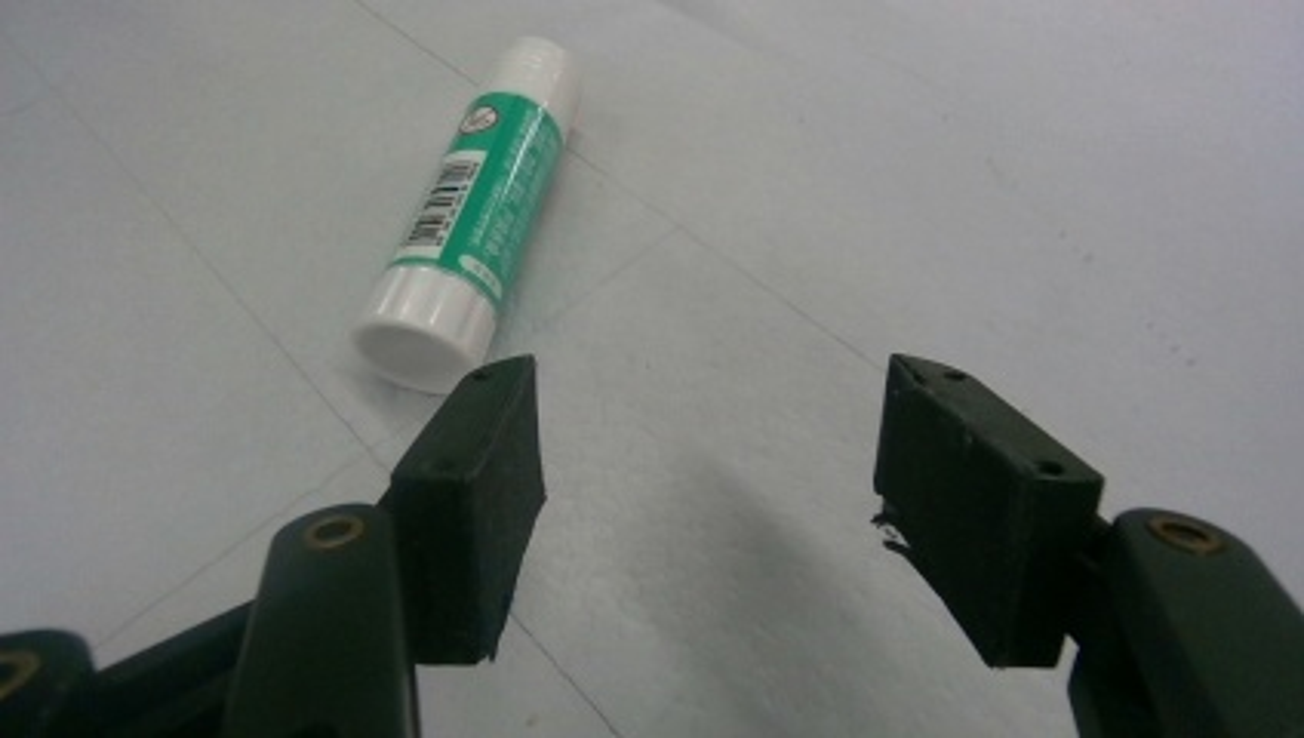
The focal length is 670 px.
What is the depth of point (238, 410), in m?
0.14
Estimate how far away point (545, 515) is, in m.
0.13
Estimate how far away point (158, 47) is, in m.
0.21
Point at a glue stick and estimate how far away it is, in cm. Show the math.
Location: (429, 324)
Edges: (432, 191), (525, 238)
Apparent size = sqrt((525 - 432)^2 + (238 - 191)^2) = 104 px
True size ≈ 2.1 cm
Distance = focal length * true size / apparent size = 670 * 2.1 / 104 = 13.5 cm
